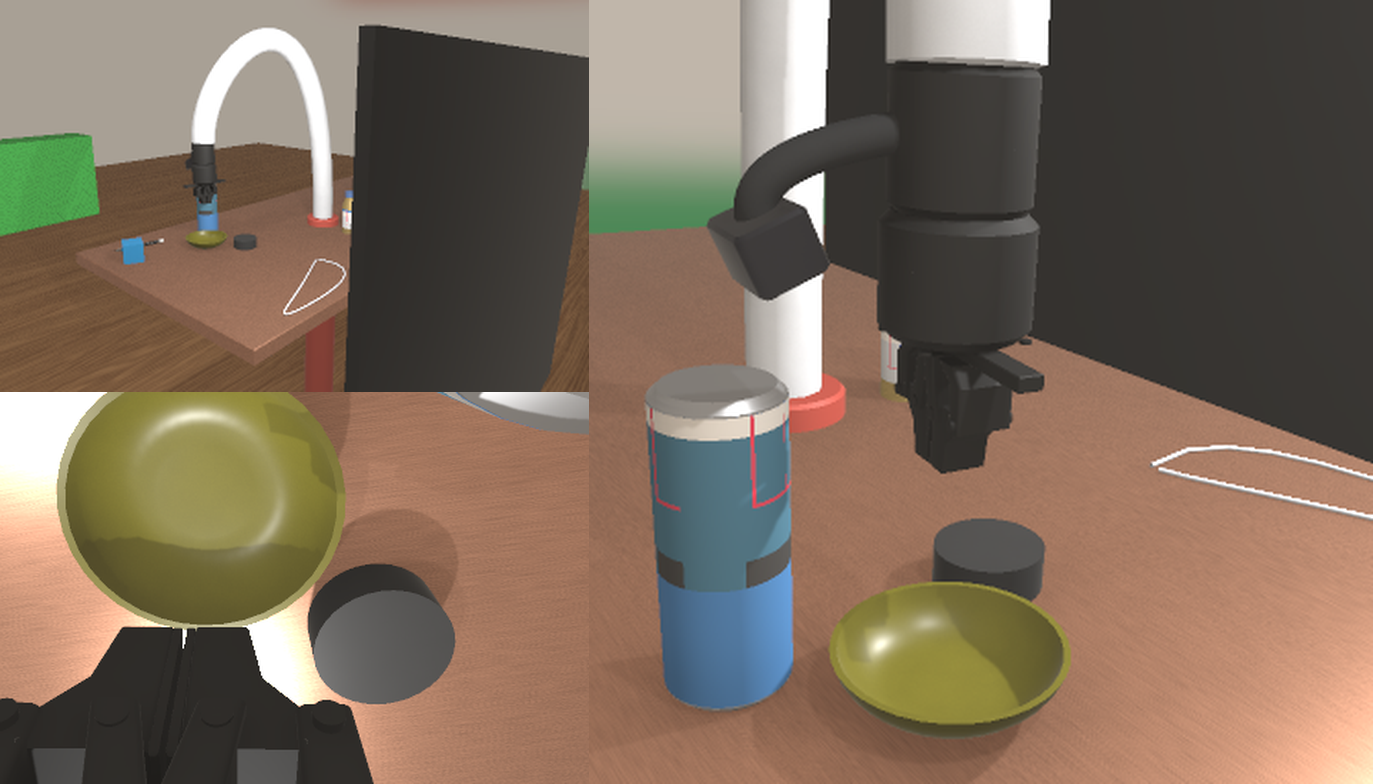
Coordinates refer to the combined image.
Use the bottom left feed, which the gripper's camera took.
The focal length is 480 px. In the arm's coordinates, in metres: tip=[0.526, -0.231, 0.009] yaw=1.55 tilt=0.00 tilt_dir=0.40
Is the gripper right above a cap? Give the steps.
Cap: pixel (378, 635)
Where the gripper would land: (214, 485)
Gap right in the image ~ 0.065 m
Gap up in the image ~ -0.057 m
Image right, in the arm's axes = (cos(yaw), sin(yaw)) = (cos(1.55), sin(1.55)) = (0.021, 1.000)
Image up, in the arm's axes = (-sin(yaw), cos(yaw)) = (-1.000, 0.021)
Move = gap right * image right + gap up * image up = 0.065 * (0.021, 1.000) + (-0.057) * (-1.000, 0.021) = (0.058, 0.064) m
New position = tip + move = (0.526, -0.231) + (0.058, 0.064) = (0.584, -0.167) m
Length of the move = sqrt(0.058**2 + 0.064**2) = 0.086 m
Lined up (within 0.02 m)? 0.086 >= 0.02, so no
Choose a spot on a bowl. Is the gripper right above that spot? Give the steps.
Bowl: pixel (200, 496)
Where the gripper would land: (214, 485)
Gap right in the image ~ -0.006 m
Gap up in the image ~ -0.005 m
Image right, in the arm's axes = (cos(yaw), sin(yaw)) = (cos(1.55), sin(1.55)) = (0.021, 1.000)
Image up, in the arm's axes = (-sin(yaw), cos(yaw)) = (-1.000, 0.021)
Move = gap right * image right + gap up * image up = -0.006 * (0.021, 1.000) + (-0.005) * (-1.000, 0.021) = (0.005, -0.006) m
New position = tip + move = (0.526, -0.231) + (0.005, -0.006) = (0.531, -0.237) m
Length of the move = sqrt(0.005**2 + (-0.006)**2) = 0.008 m
Lined up (within 0.02 m)? 0.008 < 0.02, so yes
